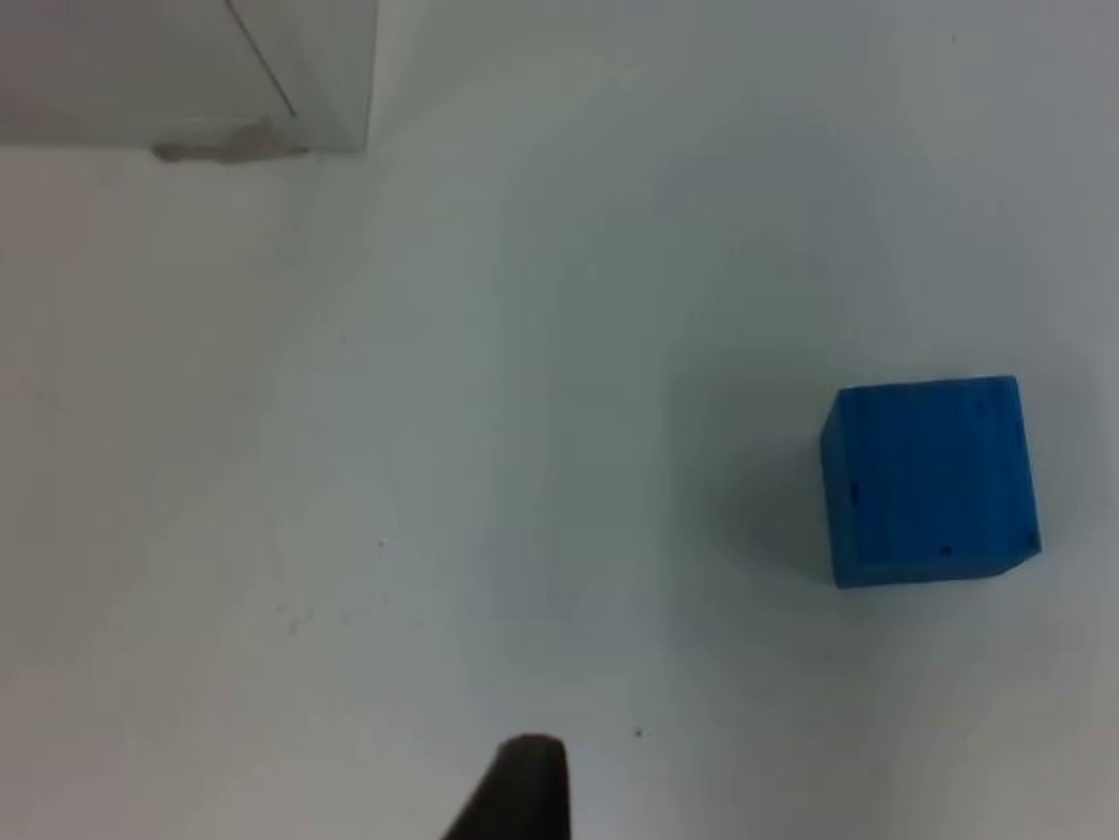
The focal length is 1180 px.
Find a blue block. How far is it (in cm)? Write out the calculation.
Position in the image: (927, 484)
Edge pixels: (826, 490), (1031, 472)
Size in the image = √((1031 − 826)² + (490 − 472)²) = 206 px
Physical size ≈ 5.8 cm
Distance from the camera = focal length × physical size ÷ size in the image = 1180 × 5.8 ÷ 206 = 33.2 cm
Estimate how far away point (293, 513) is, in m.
0.38
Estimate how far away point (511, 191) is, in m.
0.40
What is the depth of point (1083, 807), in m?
0.35
